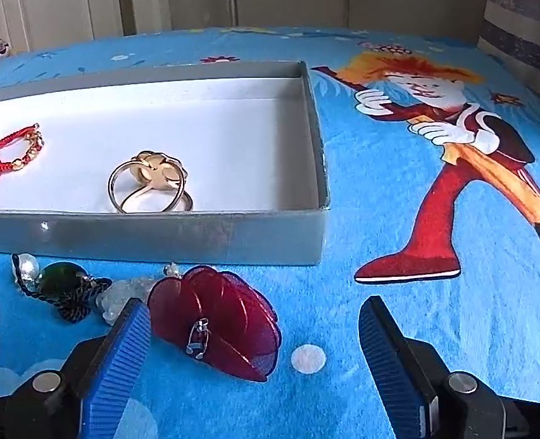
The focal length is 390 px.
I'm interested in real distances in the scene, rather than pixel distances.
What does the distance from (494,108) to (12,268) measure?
0.383 meters

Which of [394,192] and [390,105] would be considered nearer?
[394,192]

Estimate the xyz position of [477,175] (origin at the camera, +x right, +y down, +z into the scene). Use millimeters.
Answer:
(132, -27, 222)

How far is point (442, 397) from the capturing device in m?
0.072

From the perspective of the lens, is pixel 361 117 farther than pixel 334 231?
Yes

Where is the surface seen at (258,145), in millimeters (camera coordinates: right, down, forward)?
(-7, -46, 240)

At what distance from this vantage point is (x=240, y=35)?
44.6cm

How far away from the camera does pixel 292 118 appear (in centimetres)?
26.2

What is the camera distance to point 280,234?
15.6 cm

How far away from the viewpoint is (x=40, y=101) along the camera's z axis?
28.5 cm

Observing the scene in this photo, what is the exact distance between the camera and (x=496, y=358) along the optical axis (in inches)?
5.13

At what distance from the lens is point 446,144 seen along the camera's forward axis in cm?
24.9

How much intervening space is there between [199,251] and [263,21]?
0.739 m

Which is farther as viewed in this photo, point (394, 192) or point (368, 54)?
point (368, 54)

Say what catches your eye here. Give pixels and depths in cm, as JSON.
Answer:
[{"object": "red petal brooch", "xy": [218, 329], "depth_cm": 11.5}, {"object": "green pendant", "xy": [62, 282], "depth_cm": 15.2}]

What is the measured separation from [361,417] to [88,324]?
0.368ft

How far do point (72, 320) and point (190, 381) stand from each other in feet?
0.187

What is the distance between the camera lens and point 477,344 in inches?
5.37
